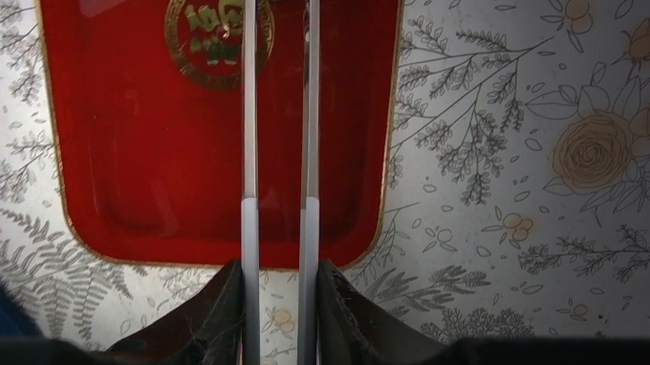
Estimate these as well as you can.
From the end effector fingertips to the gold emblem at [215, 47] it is 12.4 cm.
